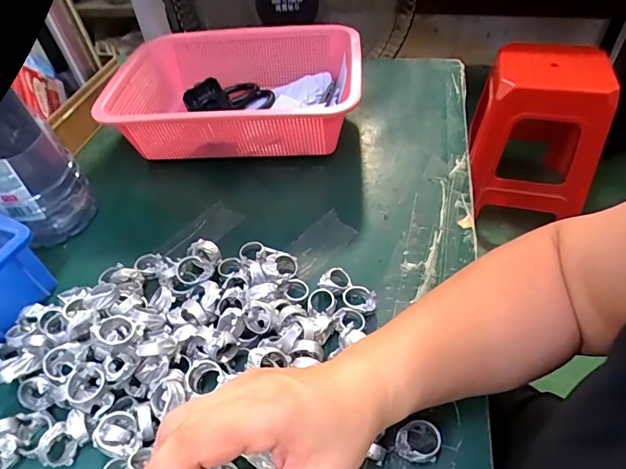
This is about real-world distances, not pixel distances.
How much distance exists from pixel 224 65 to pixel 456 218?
0.395m

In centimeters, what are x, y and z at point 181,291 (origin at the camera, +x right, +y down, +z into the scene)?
(-11.8, 5.1, 37.4)

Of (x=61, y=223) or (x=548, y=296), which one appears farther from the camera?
(x=61, y=223)

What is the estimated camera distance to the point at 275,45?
1.900 feet

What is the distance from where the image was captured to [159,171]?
52.0cm

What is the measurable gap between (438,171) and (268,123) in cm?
19.7

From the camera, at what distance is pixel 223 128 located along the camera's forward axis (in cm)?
46.0

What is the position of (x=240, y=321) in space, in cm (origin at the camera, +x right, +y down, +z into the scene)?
(-5.7, 6.8, 33.1)

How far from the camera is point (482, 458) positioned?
0.277 metres

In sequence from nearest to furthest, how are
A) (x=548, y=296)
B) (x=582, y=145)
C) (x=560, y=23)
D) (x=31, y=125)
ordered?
(x=548, y=296) < (x=31, y=125) < (x=582, y=145) < (x=560, y=23)

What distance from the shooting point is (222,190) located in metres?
0.479

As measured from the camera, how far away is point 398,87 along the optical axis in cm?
57.6

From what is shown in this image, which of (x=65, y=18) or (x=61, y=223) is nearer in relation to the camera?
(x=61, y=223)

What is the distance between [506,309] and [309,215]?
0.719ft

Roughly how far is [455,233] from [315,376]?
24.3 cm

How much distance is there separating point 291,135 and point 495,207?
1.071 metres

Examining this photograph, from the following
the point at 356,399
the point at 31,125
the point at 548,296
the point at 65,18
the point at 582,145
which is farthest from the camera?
the point at 582,145

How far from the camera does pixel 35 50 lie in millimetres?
547

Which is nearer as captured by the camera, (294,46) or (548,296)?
(548,296)

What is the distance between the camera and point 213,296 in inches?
13.94

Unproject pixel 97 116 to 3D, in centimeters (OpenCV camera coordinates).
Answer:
(-23.3, -12.8, 45.4)

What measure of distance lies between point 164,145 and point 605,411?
0.467 m

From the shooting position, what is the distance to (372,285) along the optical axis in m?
0.379
